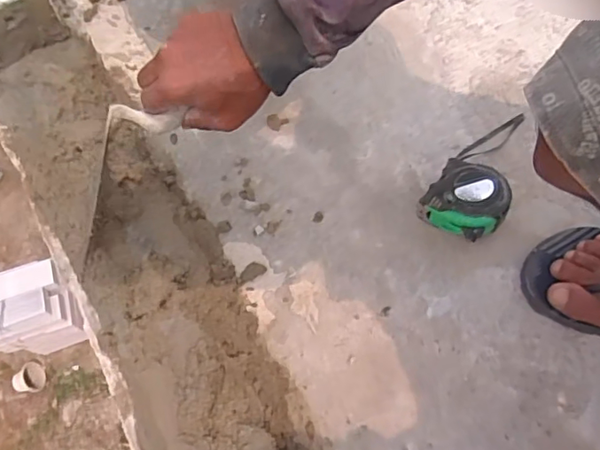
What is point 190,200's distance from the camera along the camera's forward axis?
0.610 m

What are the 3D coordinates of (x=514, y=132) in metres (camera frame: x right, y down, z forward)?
(0.249, -0.107, 0.622)

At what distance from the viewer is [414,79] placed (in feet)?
2.166

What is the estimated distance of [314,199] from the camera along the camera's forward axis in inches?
23.78

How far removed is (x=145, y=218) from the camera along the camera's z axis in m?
0.546

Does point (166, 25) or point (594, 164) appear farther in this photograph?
point (166, 25)

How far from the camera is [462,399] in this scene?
0.510 metres

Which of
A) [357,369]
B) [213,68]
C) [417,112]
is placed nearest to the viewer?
[213,68]

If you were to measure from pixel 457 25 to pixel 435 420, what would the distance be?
0.482 metres

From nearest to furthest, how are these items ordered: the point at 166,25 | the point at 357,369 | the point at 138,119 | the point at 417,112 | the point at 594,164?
the point at 594,164 → the point at 138,119 → the point at 357,369 → the point at 417,112 → the point at 166,25

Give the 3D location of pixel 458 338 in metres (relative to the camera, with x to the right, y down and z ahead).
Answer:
(0.157, 0.113, 0.530)

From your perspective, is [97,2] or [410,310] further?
[97,2]

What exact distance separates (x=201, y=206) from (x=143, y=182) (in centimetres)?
7.1

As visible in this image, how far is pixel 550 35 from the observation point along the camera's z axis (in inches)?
26.30

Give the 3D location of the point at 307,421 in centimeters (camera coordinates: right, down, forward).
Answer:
(0.7, 18.5, 50.5)

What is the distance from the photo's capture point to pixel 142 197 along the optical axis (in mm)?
553

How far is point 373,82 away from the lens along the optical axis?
665 mm

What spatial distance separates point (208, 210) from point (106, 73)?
0.770ft

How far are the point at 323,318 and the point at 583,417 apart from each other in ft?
0.841

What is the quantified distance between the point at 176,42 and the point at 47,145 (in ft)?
0.828

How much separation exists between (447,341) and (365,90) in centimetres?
31.8

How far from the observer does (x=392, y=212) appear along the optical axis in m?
0.591
